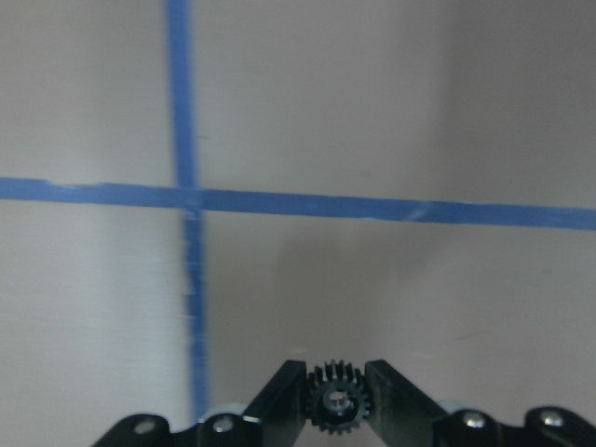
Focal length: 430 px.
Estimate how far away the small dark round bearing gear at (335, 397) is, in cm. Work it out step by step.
True size ≈ 1.8 cm
Edges: (308, 397), (368, 397)
Apparent size = 368 - 308 = 60 px
Distance from the camera = focal length * true size / apparent size = 430 * 1.8 / 60 = 12.9 cm
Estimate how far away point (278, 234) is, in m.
0.202
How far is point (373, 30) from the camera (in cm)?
17.9
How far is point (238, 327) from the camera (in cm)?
21.4
